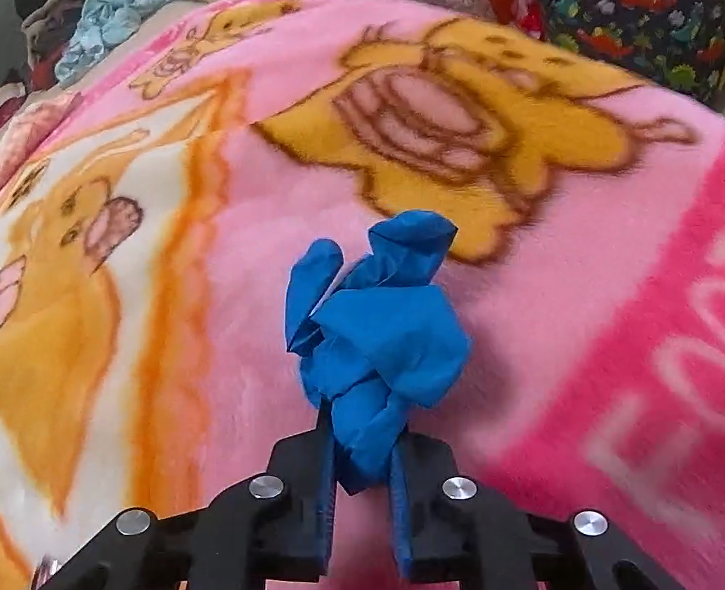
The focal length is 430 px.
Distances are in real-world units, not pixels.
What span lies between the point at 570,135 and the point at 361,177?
96 mm

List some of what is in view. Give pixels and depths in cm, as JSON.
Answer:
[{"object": "crumpled blue glove", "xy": [378, 329], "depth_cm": 10.2}, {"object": "pink blanket", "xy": [714, 371], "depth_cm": 9.9}]

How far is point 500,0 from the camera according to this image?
1.108 meters

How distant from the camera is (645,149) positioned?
151 millimetres

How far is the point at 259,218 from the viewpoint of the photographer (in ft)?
0.603

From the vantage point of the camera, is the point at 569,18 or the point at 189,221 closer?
the point at 189,221

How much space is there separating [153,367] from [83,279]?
0.092 meters

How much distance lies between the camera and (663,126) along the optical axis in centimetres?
15.3

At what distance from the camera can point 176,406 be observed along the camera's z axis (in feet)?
0.467

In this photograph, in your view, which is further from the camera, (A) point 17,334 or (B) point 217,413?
(A) point 17,334

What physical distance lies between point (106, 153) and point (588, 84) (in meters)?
0.356

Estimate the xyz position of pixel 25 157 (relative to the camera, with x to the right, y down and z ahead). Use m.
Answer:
(-0.495, -0.203, 0.464)

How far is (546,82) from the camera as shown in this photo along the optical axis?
18.4cm

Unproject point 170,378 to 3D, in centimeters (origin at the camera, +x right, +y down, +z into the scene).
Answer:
(-7.2, 3.1, 14.9)

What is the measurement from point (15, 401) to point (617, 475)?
0.260 m

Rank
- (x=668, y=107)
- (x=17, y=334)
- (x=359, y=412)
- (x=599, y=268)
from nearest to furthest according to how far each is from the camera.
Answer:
(x=359, y=412), (x=599, y=268), (x=668, y=107), (x=17, y=334)

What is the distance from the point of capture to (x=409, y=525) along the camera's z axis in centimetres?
7.1

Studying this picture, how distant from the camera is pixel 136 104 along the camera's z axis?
37.6 cm
